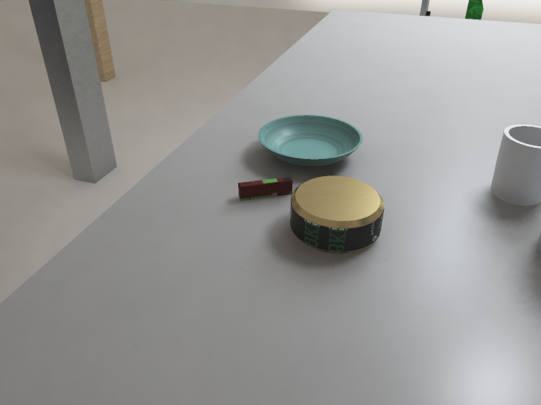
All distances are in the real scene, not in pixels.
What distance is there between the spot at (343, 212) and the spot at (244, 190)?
118 millimeters
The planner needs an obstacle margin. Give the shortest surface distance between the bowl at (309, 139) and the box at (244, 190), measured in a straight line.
28 millimeters
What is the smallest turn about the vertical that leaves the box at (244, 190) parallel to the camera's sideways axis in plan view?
14 deg
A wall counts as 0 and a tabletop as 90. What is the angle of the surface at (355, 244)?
0 deg
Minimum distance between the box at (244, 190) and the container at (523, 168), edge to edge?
212 millimeters
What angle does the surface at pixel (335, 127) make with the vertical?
40 deg
